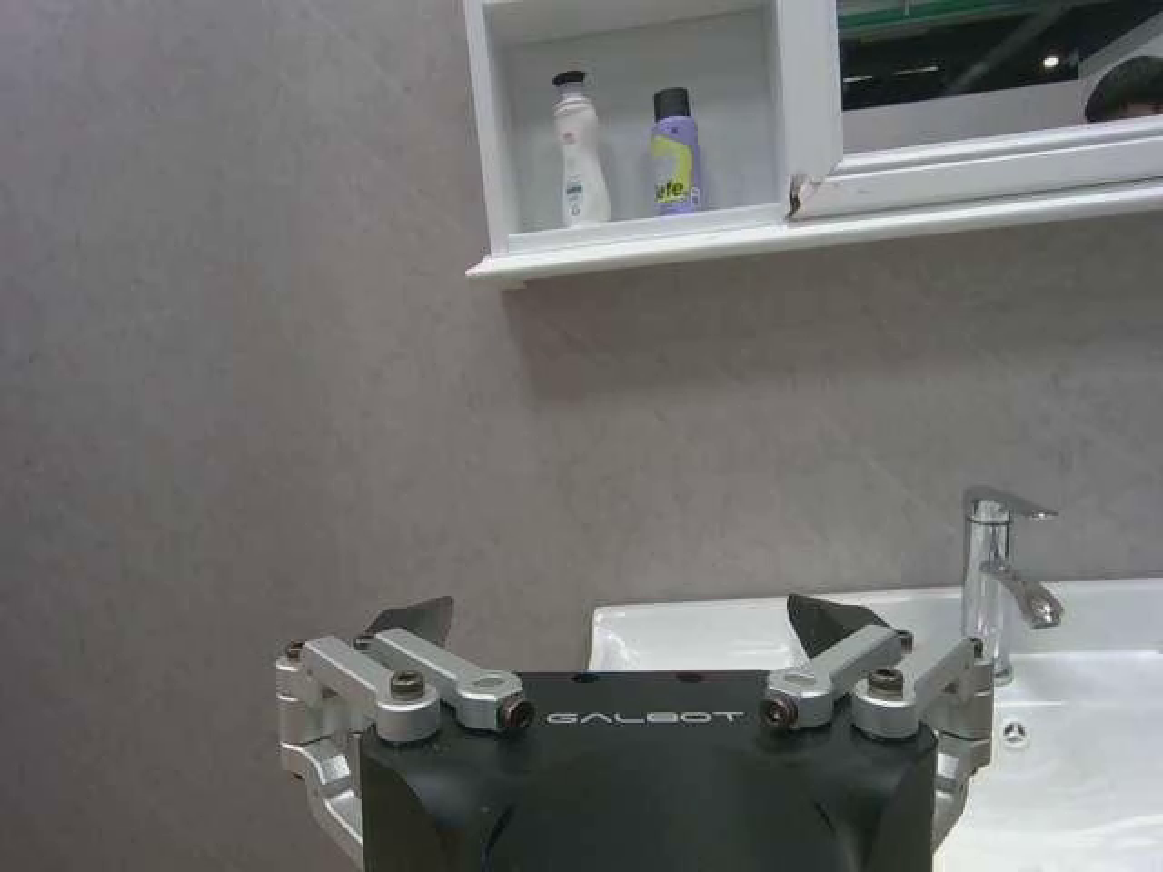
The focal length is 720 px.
From the purple bottle @ x=676, y=162 to the white bottle @ x=584, y=186 it is 8.9 cm.
The estimate for the length of the purple bottle @ x=676, y=162 is 11.4 cm.
The breadth of the purple bottle @ x=676, y=162 is about 4.4 cm.
